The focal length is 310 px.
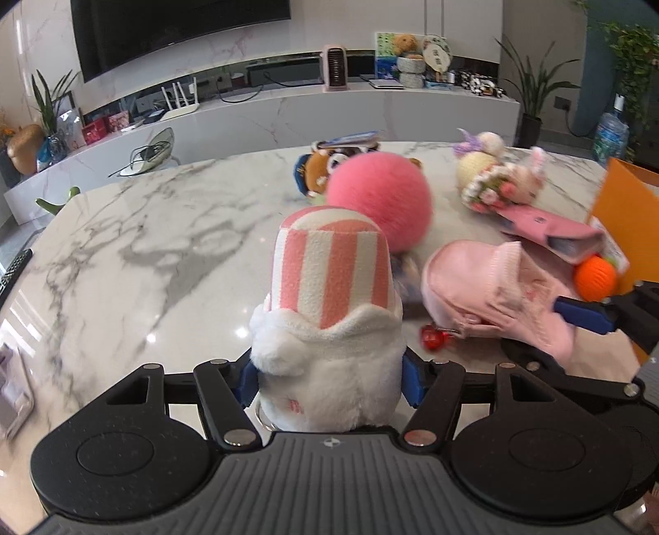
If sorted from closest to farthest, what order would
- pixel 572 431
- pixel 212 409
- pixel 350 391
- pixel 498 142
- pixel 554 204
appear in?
pixel 572 431 < pixel 212 409 < pixel 350 391 < pixel 498 142 < pixel 554 204

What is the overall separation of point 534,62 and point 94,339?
2257 millimetres

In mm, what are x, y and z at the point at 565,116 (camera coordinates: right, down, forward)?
(1656, -1129, 1481)

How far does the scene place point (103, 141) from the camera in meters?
1.194

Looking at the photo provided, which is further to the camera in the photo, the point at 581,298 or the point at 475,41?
the point at 475,41

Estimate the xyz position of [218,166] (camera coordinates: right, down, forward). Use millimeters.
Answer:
(-175, -169, 433)

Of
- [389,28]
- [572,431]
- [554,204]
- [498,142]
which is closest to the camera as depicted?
[572,431]

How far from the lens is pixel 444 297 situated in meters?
0.185

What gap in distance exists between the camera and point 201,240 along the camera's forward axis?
298 millimetres

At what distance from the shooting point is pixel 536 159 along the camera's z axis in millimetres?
239

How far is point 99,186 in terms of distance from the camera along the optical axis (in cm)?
133.7

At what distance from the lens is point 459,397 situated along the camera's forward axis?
0.078 m

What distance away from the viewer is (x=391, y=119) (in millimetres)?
1304

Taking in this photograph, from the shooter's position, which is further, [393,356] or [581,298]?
[581,298]

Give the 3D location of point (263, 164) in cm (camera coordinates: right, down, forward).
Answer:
(-9.8, -16.0, 41.8)

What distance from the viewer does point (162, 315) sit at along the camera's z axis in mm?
230

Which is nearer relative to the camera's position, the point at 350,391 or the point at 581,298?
the point at 350,391

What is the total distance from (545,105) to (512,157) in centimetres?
179.8

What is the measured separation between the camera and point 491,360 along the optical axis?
184 millimetres

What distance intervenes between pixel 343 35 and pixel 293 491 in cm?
169.5

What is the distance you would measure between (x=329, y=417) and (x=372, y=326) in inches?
1.47

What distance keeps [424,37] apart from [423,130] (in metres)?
0.538

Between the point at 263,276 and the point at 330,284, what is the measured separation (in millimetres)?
157
